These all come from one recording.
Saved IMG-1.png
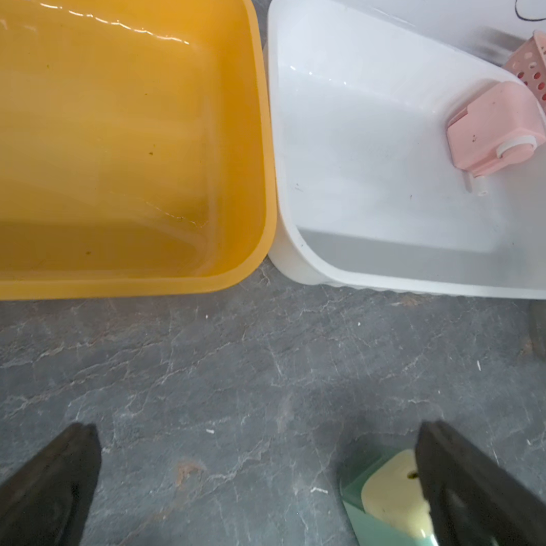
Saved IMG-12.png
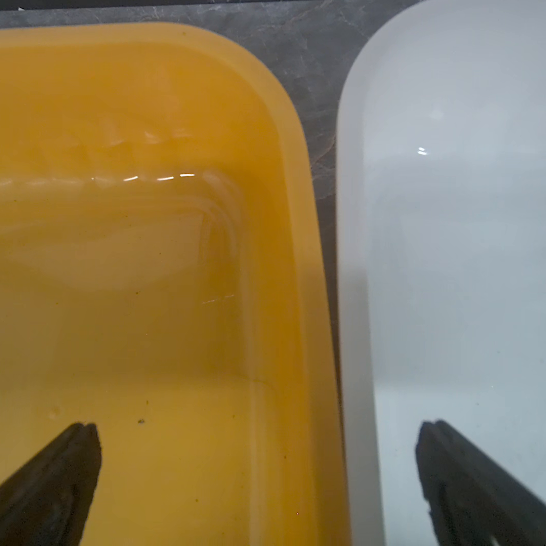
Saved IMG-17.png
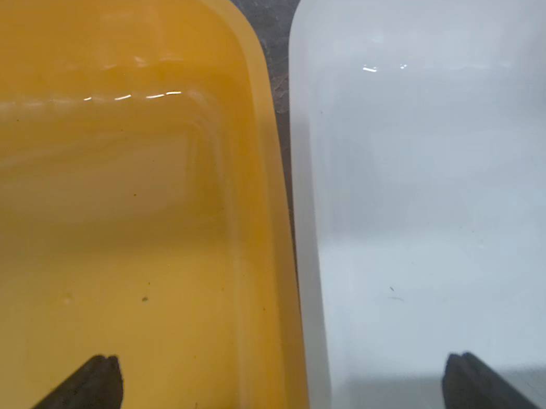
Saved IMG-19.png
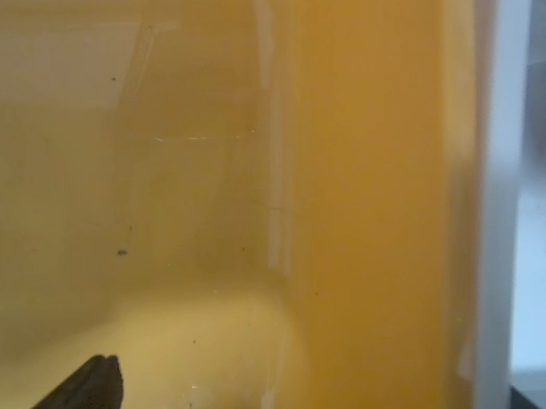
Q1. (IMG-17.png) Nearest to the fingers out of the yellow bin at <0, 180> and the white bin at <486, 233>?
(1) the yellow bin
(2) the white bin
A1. 2

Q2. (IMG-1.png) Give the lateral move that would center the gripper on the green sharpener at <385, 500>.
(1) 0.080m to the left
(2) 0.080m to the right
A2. 2

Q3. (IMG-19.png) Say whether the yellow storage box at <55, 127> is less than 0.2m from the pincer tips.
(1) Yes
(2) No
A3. 1

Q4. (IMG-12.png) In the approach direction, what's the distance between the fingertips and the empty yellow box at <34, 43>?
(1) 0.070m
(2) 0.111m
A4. 1

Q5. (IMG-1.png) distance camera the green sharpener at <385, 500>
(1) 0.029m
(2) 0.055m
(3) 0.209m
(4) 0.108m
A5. 3

